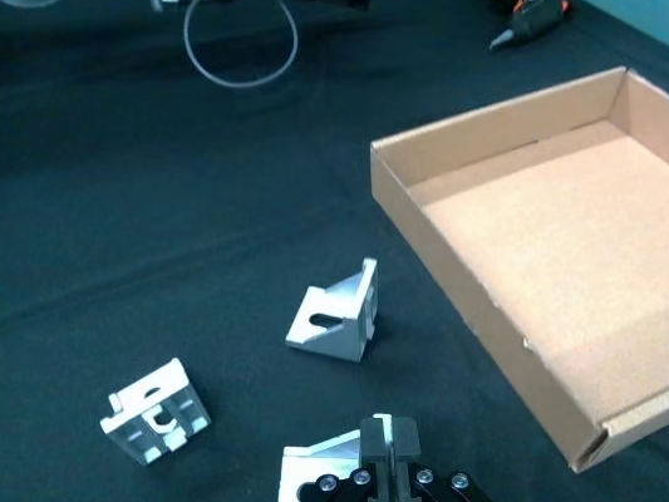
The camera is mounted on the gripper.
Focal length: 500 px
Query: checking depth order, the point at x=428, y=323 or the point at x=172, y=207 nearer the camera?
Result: point at x=428, y=323
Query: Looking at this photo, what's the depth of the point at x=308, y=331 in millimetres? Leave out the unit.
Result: 249
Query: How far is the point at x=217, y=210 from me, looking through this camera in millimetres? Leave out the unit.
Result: 323
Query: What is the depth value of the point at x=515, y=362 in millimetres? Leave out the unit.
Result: 218
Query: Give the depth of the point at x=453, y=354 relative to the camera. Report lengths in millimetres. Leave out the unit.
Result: 243
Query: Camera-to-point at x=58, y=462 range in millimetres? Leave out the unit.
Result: 218
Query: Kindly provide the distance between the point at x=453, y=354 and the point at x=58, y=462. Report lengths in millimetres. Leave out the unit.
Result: 187
